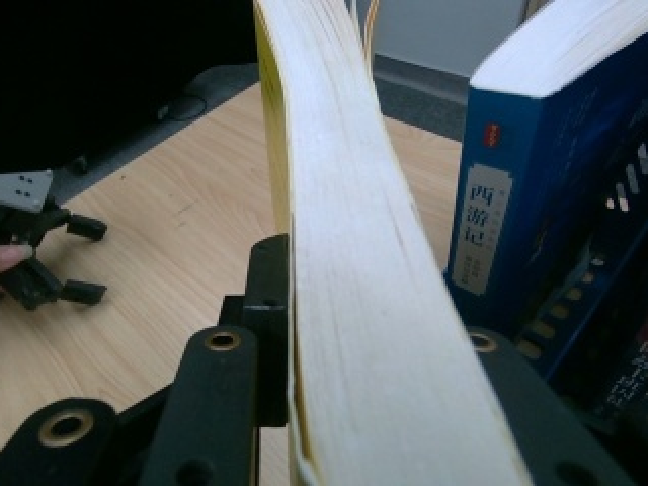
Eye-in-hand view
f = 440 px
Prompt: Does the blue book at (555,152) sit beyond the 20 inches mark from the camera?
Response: No.

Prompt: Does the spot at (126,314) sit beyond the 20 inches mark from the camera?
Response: No.

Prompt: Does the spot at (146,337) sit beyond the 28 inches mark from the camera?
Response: No.

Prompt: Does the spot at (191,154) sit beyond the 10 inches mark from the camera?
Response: Yes.

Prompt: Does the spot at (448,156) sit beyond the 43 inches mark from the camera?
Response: No.

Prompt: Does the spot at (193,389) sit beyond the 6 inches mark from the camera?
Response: No.

